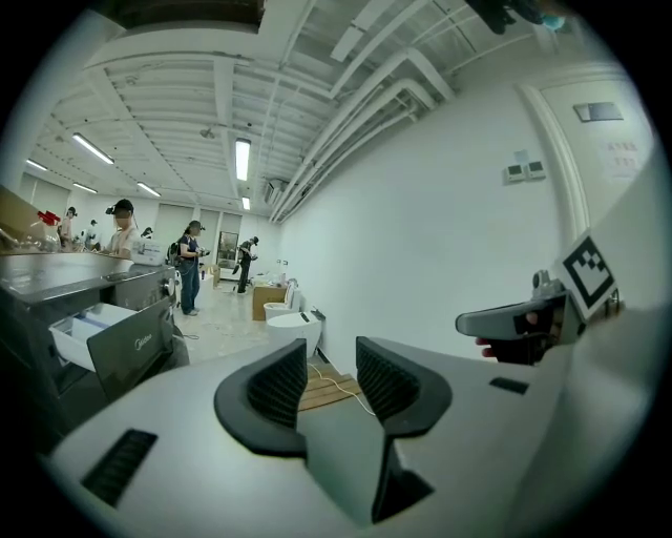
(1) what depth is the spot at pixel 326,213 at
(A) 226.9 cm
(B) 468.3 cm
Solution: (A) 226.9 cm
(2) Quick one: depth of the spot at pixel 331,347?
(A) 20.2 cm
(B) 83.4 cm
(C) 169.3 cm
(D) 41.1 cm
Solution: (C) 169.3 cm
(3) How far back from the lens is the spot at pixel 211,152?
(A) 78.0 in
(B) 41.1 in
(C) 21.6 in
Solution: (A) 78.0 in
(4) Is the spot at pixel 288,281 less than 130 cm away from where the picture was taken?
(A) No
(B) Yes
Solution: (A) No
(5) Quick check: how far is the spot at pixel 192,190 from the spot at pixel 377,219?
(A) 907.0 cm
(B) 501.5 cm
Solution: (B) 501.5 cm
